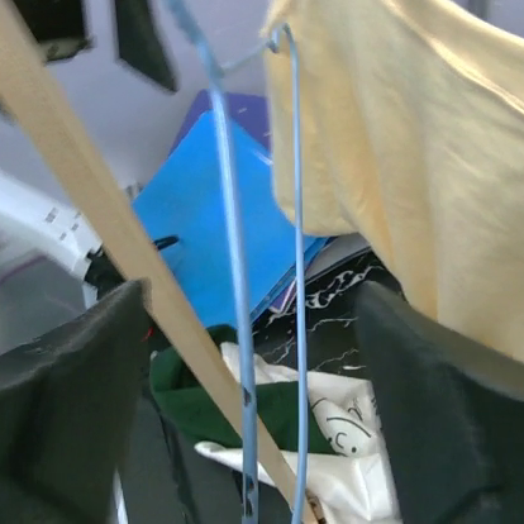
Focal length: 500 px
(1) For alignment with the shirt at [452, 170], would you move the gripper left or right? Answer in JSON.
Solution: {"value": "right"}
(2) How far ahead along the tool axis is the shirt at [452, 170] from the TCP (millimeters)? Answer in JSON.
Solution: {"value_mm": 89}
